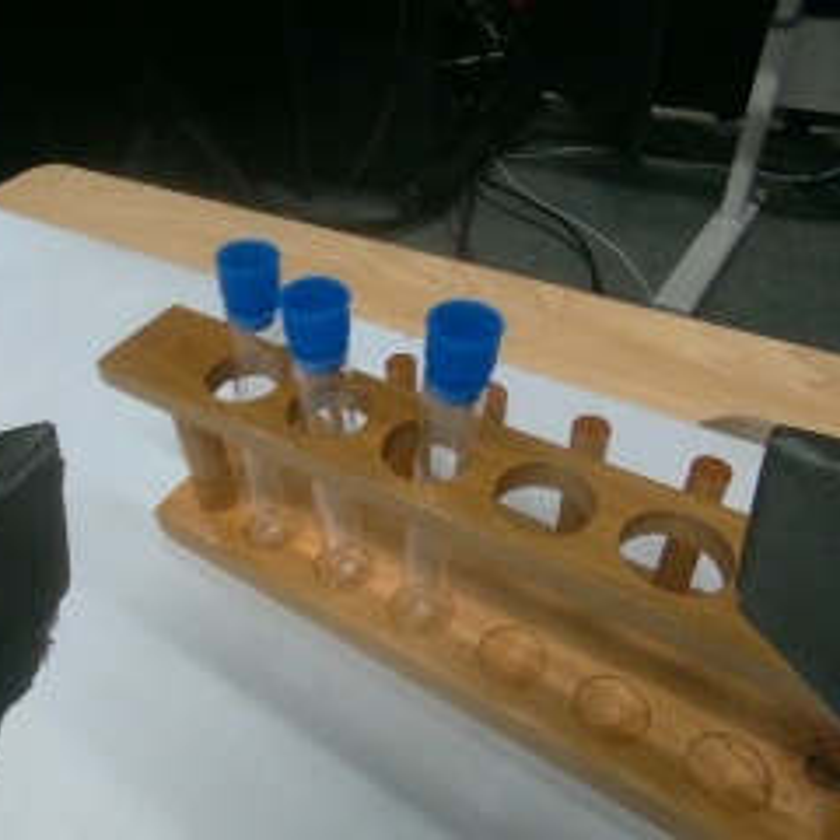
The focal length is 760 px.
Prompt: If a tool must reach the blue-capped test tube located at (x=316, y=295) from the side not facing the blue cap located at (x=467, y=323), is that right or left, from the camera's view?
Response: left

Prompt: Printed on a clear overhead transparency and flipped over, which side of the blue cap located at (x=467, y=323) would the blue-capped test tube show up on, right or left?
Response: right

